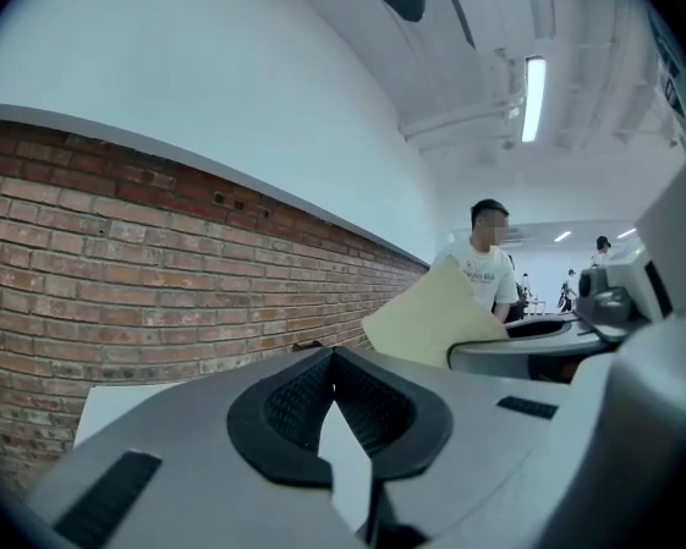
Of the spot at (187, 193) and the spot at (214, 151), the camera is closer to the spot at (214, 151).
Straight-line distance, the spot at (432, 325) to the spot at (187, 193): 69.2 cm.
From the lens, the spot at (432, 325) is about 15.8 cm away.
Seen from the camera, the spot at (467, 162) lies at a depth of 250.7 cm.
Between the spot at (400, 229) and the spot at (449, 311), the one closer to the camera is the spot at (449, 311).
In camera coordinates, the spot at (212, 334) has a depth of 51.8 cm.
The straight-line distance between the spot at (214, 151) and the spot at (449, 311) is 62.0 cm.
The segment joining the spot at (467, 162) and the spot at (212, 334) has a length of 387.8 cm.
